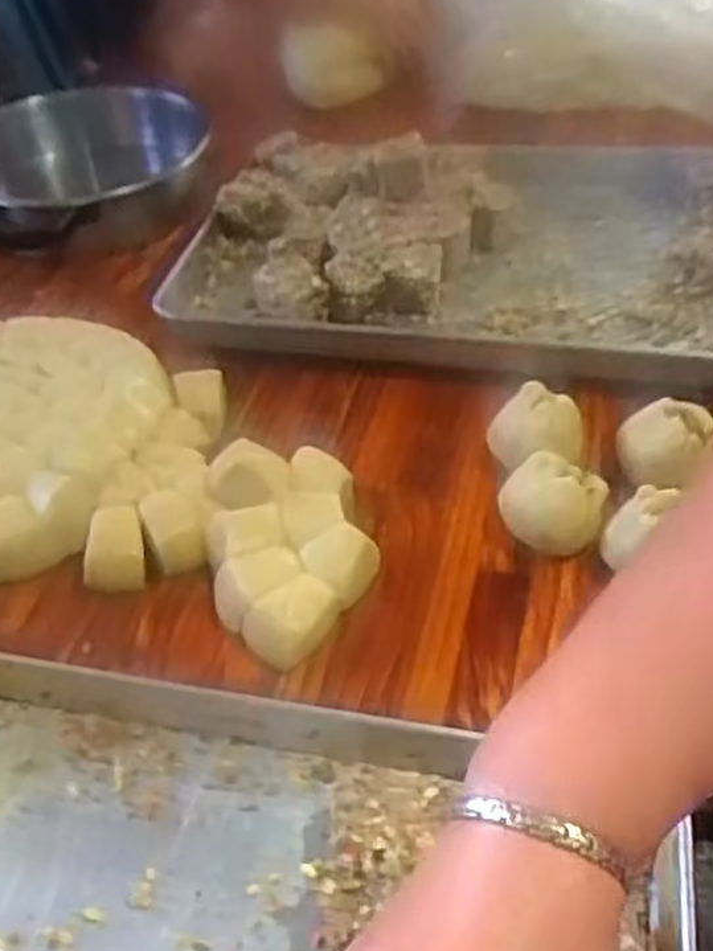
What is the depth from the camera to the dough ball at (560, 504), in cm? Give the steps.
Edge pixels: (501, 485), (599, 534)
Real size parallel to the image plane ≈ 8.5 cm
Size in pixels = √((599 - 501)² + (534 - 485)²) = 110 px
Focal length ≈ 960 px
Distance from the camera = focal length · real size / size in pixels = 960 · 8.5 / 110 = 74.2 cm
